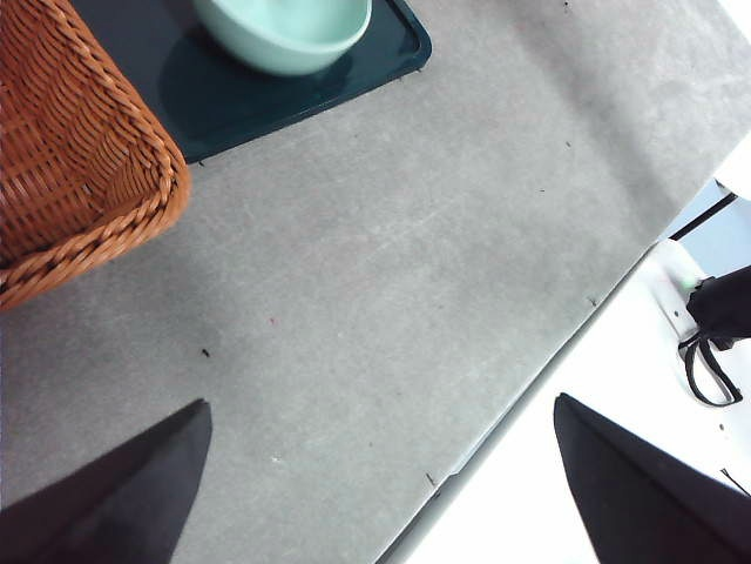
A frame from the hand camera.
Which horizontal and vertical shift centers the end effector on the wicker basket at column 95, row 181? Left 0.158 meters; up 0.021 meters.
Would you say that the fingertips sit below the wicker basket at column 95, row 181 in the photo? Yes.
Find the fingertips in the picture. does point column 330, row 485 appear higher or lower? Lower.
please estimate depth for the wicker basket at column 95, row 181 0.291 meters.
